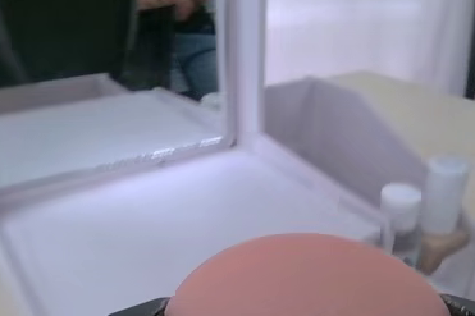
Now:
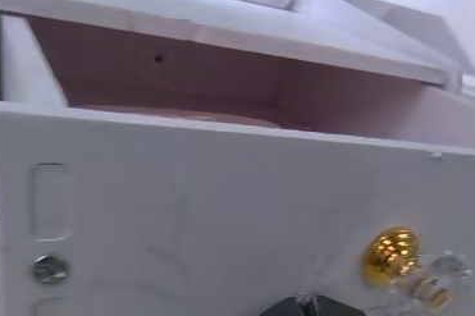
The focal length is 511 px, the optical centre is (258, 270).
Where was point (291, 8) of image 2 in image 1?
[237, 150]
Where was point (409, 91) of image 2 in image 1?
hidden
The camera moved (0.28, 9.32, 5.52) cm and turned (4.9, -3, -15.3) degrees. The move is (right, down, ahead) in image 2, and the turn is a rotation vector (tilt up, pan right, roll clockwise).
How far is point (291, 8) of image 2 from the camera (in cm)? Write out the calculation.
Same point in image 1: (237, 150)
Lens distortion: small
Corrected for the turn = (237, 150) rotated by (-4.9, 3, 15.3) degrees = (290, 197)
Parallax in y = 197 − 8 = 189 px
Pixels from centre = 197 − 270 = -73 px
Depth = (focal length × move down − pixels from centre × move ahead) ÷ parallax = (511 × 9.32 − (-73) × 5.52) ÷ 189 = (4762.52 − (-402.96)) ÷ 189 = 5165.48 ÷ 189 = 27.3 cm
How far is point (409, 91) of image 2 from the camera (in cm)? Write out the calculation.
Same point in image 1: hidden, so can't triangulate
Depth by eye ≈ 18.9 cm
